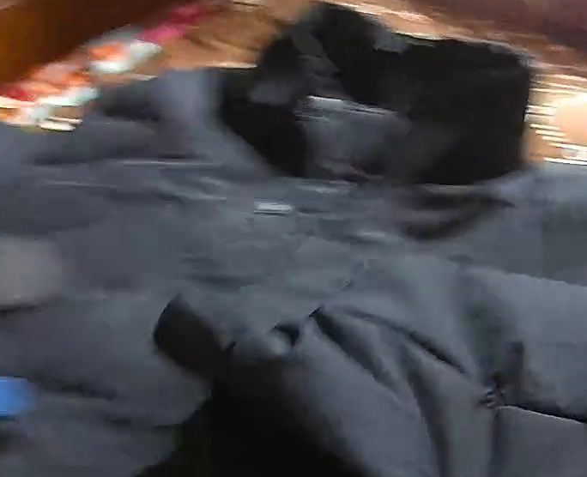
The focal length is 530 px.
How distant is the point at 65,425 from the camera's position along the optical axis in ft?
0.660

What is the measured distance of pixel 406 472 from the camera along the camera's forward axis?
10.2 cm

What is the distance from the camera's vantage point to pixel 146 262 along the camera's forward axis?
289 millimetres

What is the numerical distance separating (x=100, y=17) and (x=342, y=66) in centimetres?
94.4

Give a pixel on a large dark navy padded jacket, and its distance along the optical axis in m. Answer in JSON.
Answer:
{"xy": [518, 314], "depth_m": 0.149}

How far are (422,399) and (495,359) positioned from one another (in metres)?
0.030

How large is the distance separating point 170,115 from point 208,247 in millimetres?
144

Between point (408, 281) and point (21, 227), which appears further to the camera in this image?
point (21, 227)

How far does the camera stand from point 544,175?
29.0cm

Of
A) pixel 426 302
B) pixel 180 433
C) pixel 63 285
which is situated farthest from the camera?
pixel 63 285

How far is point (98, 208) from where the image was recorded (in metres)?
0.324

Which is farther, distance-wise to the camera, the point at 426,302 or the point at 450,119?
the point at 450,119

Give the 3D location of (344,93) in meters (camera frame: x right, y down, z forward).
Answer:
(0.034, -0.112, 0.393)

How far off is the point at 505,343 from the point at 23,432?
196 millimetres

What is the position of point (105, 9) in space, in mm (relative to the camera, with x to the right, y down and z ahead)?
(-460, -545, 1103)

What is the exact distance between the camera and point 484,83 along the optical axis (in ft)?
1.053

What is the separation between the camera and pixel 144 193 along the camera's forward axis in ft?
1.091

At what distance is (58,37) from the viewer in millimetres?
1021
